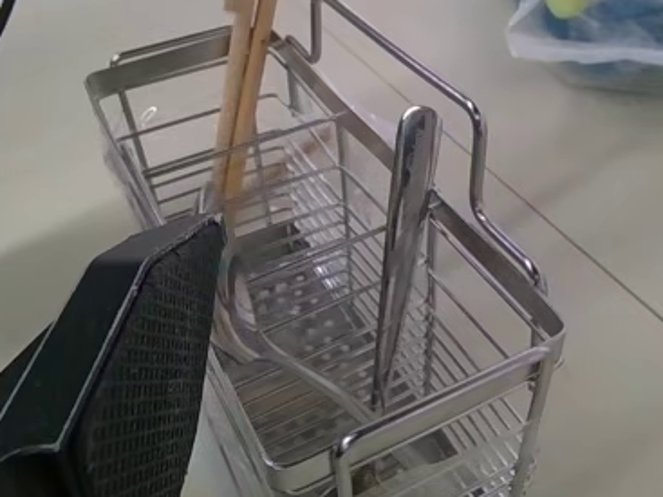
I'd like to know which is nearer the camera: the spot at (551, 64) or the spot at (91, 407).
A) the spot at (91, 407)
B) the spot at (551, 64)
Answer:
A) the spot at (91, 407)
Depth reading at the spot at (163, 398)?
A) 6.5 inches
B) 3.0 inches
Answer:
B) 3.0 inches
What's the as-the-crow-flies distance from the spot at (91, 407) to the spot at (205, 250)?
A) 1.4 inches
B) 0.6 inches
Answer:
A) 1.4 inches
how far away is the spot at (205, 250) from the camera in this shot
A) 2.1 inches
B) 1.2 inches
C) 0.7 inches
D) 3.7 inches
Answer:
D) 3.7 inches
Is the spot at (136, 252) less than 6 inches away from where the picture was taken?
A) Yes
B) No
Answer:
A) Yes
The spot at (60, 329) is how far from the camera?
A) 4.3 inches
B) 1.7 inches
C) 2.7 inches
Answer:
C) 2.7 inches
